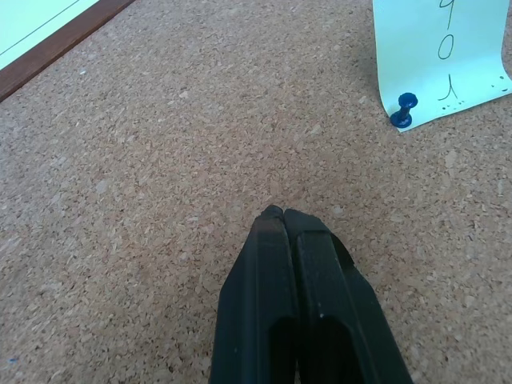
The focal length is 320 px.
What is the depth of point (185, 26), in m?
0.171
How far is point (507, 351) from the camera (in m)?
0.083
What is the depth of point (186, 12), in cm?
17.8
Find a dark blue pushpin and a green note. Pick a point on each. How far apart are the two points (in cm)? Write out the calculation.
Dark blue pushpin: pixel (401, 119), depth ≈ 12.1 cm
Green note: pixel (440, 46), depth ≈ 12.3 cm
Difference in the image plane ≈ 3.5 cm
Depth difference = 12.3 - 12.1 = 0.2 cm
Straight-line distance = sqrt(difference in the image plane^2 + depth difference^2) = sqrt(3.5^2 + 0.2^2) = 3.5 cm
